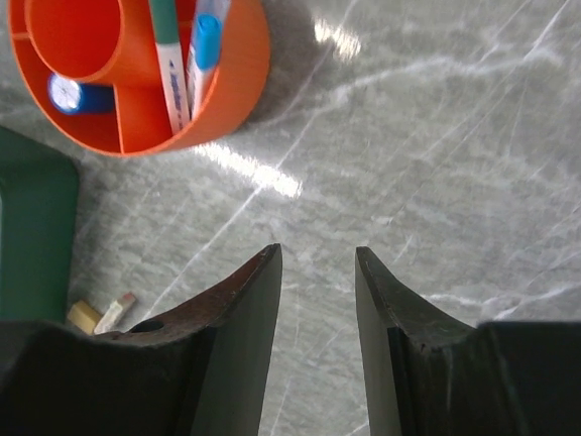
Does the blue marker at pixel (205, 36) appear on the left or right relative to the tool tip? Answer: left
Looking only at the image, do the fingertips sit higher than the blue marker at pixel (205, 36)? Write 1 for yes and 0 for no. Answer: 0
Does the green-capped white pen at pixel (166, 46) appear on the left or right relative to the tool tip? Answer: left
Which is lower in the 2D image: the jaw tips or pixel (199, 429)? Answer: pixel (199, 429)
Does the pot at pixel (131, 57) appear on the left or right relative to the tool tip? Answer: left
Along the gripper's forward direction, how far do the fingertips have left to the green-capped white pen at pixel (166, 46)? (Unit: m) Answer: roughly 0.127 m
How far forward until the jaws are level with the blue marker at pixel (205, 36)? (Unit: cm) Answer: roughly 10.7 cm
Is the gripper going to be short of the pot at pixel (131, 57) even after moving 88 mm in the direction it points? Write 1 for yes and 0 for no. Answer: 1
